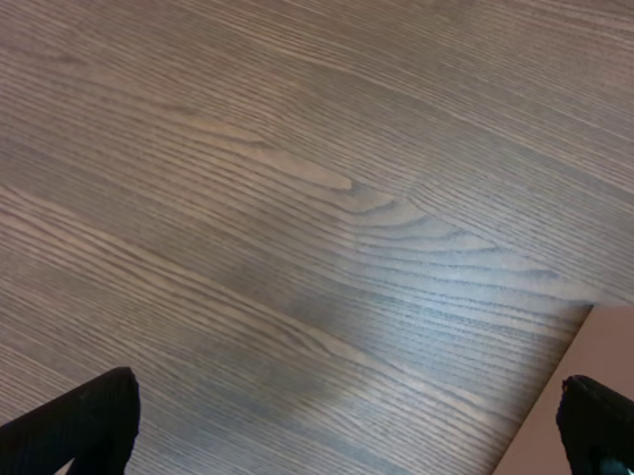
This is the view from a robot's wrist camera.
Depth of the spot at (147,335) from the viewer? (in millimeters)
Its depth is about 349 millimeters.

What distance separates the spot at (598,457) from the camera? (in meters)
Estimated at 0.077 meters.

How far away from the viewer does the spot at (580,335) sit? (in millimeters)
Roughly 329 millimeters from the viewpoint.

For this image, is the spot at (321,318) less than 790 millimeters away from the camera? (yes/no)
Yes.

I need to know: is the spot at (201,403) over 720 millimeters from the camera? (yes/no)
No.

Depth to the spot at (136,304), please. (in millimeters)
353 millimeters.

